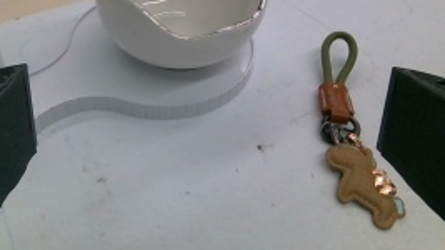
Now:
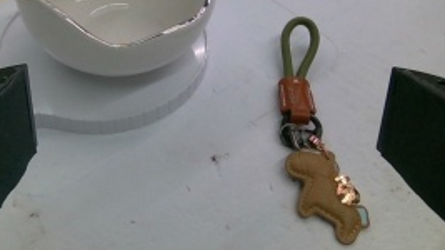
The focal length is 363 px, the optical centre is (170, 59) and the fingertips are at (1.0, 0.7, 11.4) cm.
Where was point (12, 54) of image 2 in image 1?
[81, 46]
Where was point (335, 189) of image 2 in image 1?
[373, 180]
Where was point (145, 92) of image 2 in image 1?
[199, 86]
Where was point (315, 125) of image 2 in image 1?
[354, 125]
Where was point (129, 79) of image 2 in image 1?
[185, 72]
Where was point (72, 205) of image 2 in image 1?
[134, 175]
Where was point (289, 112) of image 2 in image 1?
[329, 112]
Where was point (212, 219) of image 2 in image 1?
[259, 197]
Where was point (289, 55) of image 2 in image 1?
[328, 65]
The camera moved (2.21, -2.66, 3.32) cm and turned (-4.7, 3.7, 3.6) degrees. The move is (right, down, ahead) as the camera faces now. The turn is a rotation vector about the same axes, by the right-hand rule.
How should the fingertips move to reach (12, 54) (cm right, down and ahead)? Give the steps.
Match in image 1: (81, 46)
Lens distortion: small
With the camera's turn undone = (81, 46) rotated by (4.7, -3.7, -3.6) degrees = (54, 22)
Parallax in x = 54 − 12 = 42 px
Pixels from centre = 54 − 170 = -116 px
Depth = (focal length × move right − pixels from centre × move ahead) / parallax = (363 × 2.21 − (-116) × 3.32) / 42 = (802.23 − (-385.12)) / 42 = 1187.35 / 42 = 28.3 cm
Right of the camera = (x − centre x) × depth / focal length = (12 − 170) × 28.3 / 363 = -12.3 cm
Down from the camera = (y − centre y) × depth / focal length = (54 − 59) × 28.3 / 363 = -0.4 cm
From the fingertips = (right, down, depth) − fingertips = (-12.3, -0.4, 28.3) − (1.0, 0.7, 11.4) = (-13.3, -1.1, 16.9) cm
Between the fingers? no
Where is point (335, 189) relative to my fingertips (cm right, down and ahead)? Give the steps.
Match in image 1: (373, 180)
Lens distortion: small
With the camera's turn undone = (373, 180) rotated by (4.7, -3.7, -3.6) degrees = (345, 133)
Parallax in y = 133 − 189 = -56 px
Pixels from centre = 133 − 59 = 74 px
Depth = (focal length × move down − pixels from centre × move ahead) / parallax = (363 × (-2.66) − 74 × 3.32) / (-56) = (-965.58 − 245.68) / (-56) = -1211.26 / (-56) = 21.6 cm
Right of the camera = (x − centre x) × depth / focal length = (335 − 170) × 21.6 / 363 = 9.8 cm
Down from the camera = (y − centre y) × depth / focal length = (189 − 59) × 21.6 / 363 = 7.7 cm
From the fingertips = (right, down, depth) − fingertips = (9.8, 7.7, 21.6) − (1.0, 0.7, 11.4) = (8.8, 7.0, 10.2) cm
Between the fingers? no
